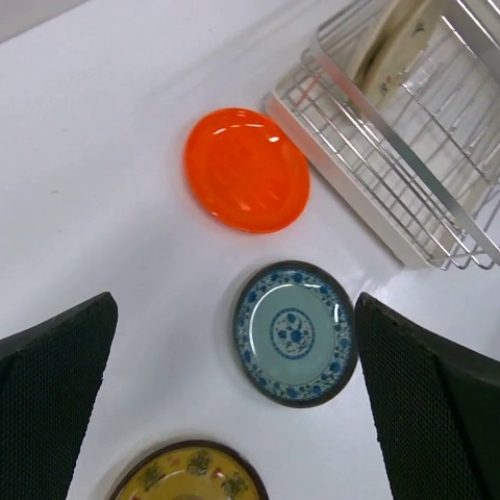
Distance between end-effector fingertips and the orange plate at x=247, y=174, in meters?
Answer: It's 0.327 meters.
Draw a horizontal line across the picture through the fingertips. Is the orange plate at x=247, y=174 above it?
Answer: Yes.
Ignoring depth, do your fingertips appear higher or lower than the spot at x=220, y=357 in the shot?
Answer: In the shot, the fingertips appear higher than the spot at x=220, y=357.
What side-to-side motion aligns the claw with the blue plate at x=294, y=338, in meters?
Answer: Just about 0.052 meters to the right.
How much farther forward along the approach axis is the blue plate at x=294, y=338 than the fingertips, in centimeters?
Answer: Roughly 12.3 centimeters ahead of the tips.
